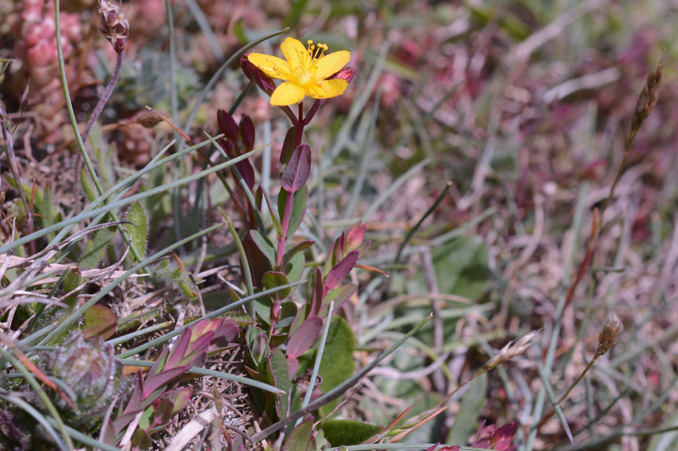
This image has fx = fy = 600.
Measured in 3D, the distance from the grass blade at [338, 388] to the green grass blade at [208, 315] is two centimetres.
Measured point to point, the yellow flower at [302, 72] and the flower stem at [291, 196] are two centimetres apart.
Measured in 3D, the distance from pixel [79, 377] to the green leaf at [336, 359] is four centimetres.
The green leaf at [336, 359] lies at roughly ten centimetres from the camera.
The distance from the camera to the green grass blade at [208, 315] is eight centimetres.
